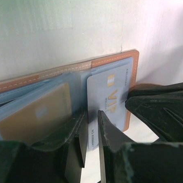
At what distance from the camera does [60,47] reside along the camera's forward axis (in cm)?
11.2

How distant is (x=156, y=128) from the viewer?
0.475 feet

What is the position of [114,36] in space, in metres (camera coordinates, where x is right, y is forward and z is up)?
(0.019, 0.135, 0.046)

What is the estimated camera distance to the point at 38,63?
0.355ft

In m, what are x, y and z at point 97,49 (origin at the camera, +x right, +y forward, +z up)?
(0.005, 0.131, 0.034)

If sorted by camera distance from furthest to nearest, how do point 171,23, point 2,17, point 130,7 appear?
point 171,23 → point 130,7 → point 2,17

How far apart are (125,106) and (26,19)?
0.370 feet

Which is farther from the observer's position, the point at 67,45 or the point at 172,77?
the point at 172,77

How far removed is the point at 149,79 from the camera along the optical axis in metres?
0.19

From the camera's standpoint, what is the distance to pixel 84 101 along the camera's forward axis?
0.455 ft

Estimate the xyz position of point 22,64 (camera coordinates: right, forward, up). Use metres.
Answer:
(-0.043, 0.102, 0.017)

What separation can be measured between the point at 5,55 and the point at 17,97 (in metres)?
0.03

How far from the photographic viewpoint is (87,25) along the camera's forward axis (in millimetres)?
117

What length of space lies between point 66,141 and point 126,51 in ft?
0.35

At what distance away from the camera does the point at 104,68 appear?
138mm

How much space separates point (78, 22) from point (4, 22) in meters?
0.05

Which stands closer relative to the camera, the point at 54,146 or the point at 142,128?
the point at 54,146

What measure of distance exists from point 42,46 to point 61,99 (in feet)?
0.13

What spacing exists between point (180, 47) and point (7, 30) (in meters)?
0.20

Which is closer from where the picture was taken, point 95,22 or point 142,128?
point 95,22

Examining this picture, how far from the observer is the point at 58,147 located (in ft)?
0.20

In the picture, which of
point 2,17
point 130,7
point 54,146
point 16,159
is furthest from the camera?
point 130,7

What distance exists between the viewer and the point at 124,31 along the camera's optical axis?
0.14 metres
